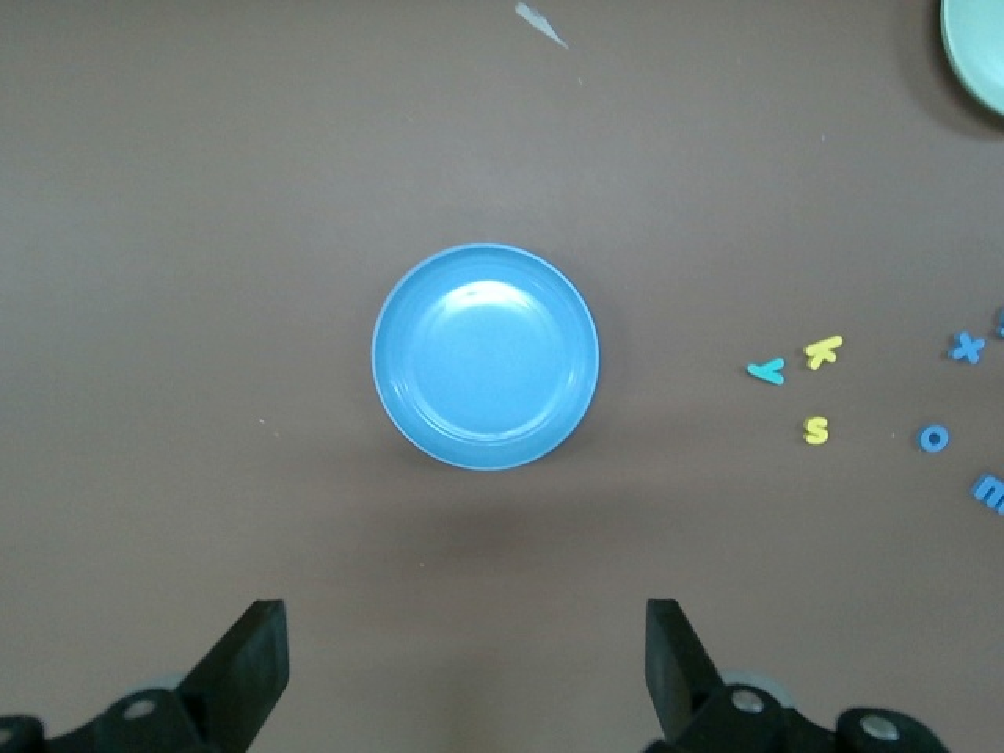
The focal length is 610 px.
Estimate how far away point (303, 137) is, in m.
0.528
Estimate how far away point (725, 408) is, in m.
0.557
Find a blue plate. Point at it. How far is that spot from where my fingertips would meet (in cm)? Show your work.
Where the fingertips would meet: pixel (468, 613), depth ≈ 16.4 cm
Blue plate: pixel (487, 345), depth ≈ 54.4 cm
Forward = object depth - fingertip depth = 54.4 - 16.4 = 38.0 cm
Right of the fingertips ≈ -0.7 cm
Down from the fingertips ≈ -9.6 cm
Total distance = √(forward² + right² + down²) = √(38.0² + (-0.7)² + (-9.6)²) = 39.2 cm
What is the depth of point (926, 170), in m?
0.527
